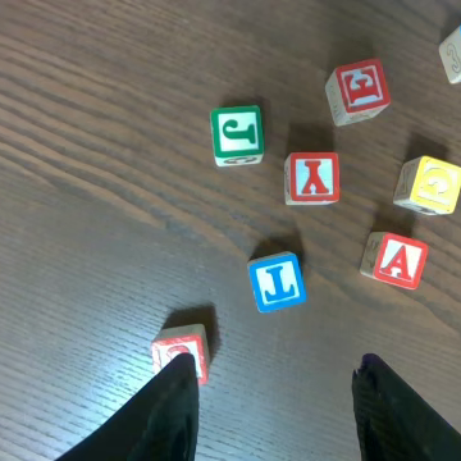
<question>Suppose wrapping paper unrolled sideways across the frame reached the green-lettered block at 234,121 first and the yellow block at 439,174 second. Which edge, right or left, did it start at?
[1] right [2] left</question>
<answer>2</answer>
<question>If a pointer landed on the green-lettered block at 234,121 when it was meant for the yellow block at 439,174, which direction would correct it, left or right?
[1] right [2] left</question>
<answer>1</answer>
